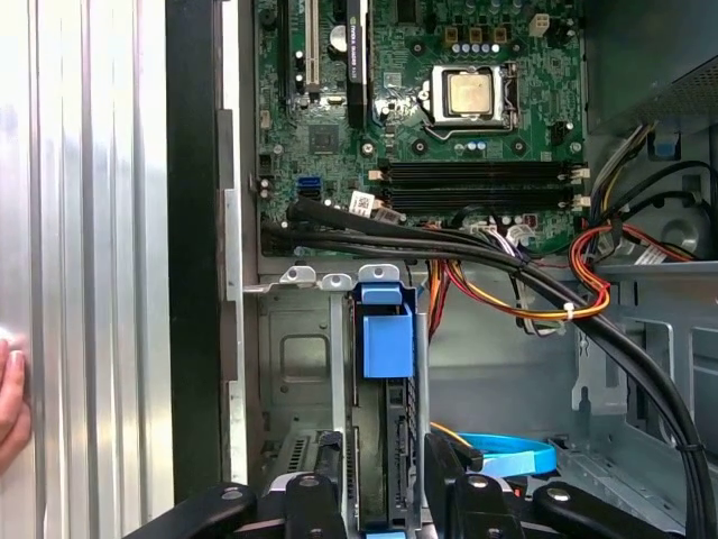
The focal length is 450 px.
Question: Which of pixel (436, 255) and pixel (220, 508) is at the front, depth-wise?
Answer: Pixel (220, 508)

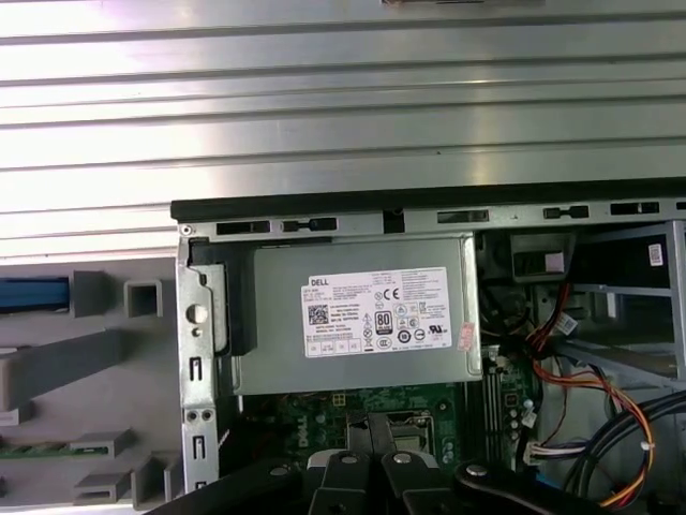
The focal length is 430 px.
Question: Which of pixel (485, 384) and pixel (313, 378) is at the front, depth-wise?
Answer: Pixel (313, 378)

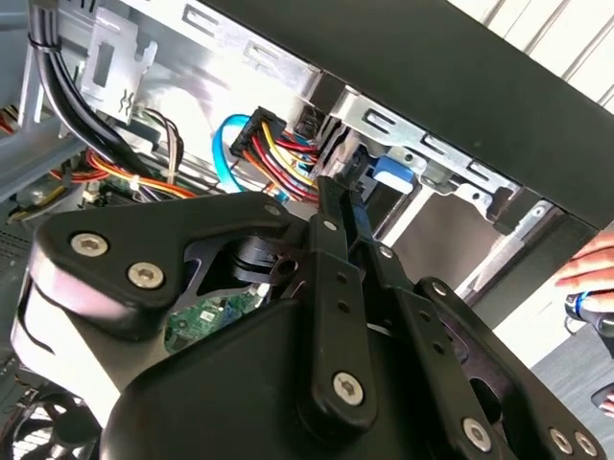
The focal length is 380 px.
Question: Which of pixel (101, 217) and pixel (149, 156) is at the front, depth-wise?
Answer: Pixel (101, 217)

